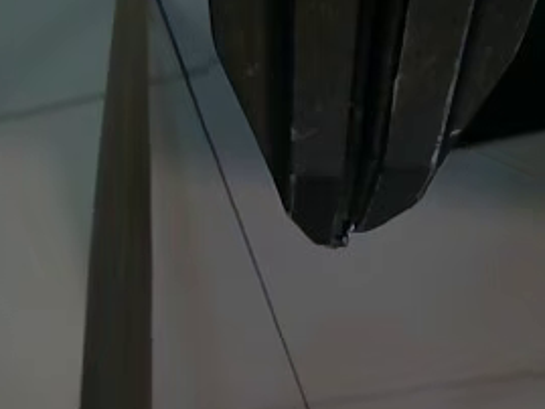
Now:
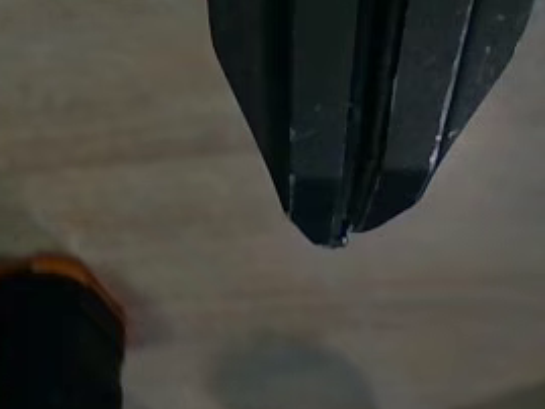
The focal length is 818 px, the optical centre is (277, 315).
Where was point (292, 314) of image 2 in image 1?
out of view
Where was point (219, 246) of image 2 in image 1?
out of view
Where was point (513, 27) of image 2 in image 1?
on the gripper
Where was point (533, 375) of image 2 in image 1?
out of view
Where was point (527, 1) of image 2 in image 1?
on the gripper
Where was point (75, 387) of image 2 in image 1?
out of view
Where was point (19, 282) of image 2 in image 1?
out of view
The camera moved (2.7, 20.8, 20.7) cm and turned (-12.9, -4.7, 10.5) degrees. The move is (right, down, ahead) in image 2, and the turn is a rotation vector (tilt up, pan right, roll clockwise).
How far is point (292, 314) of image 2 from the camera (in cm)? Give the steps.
In image 1: out of view, so can't triangulate
Estimated depth ≈ 30.2 cm
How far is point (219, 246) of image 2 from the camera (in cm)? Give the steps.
In image 1: out of view, so can't triangulate
Estimated depth ≈ 26.4 cm
